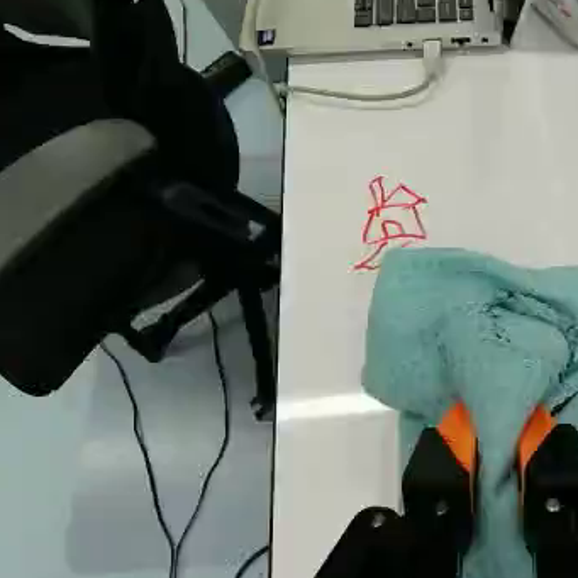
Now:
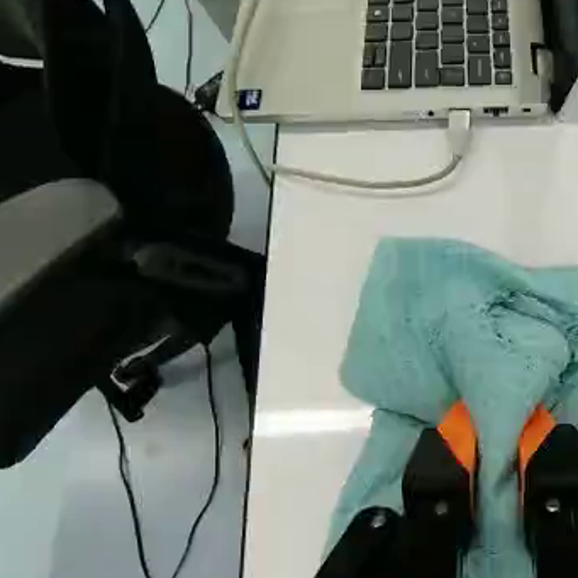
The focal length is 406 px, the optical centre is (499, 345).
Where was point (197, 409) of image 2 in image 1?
[205, 376]
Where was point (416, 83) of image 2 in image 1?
[397, 21]
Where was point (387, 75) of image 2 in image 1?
[374, 16]
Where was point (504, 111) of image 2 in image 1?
[467, 40]
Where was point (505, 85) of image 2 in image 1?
[468, 21]
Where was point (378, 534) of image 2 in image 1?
on the gripper
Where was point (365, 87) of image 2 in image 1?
[357, 25]
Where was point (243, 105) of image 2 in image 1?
[261, 42]
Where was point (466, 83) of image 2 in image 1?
[437, 20]
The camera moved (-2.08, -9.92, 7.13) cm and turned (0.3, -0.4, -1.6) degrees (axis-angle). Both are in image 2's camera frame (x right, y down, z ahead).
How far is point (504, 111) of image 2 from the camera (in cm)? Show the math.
Same point in image 1: (467, 40)
Lens distortion: small
With the camera's turn undone = (467, 40) rotated by (-0.3, 0.4, 1.6) degrees = (478, 43)
Shift in y = 43 - 111 = -68 px
Pixels from centre = 43 - 345 = -302 px
Depth = (focal length * move down - pixels from centre * move ahead) / shift = (406 * (-9.92) - (-302) * 7.13) / (-68) = (-4027.52 - (-2153.26)) / (-68) = -1874.26 / (-68) = 27.6 cm
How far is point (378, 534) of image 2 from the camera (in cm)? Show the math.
Same point in image 1: it moves with the camera, so can't triangulate
Estimated depth ≈ 11.9 cm
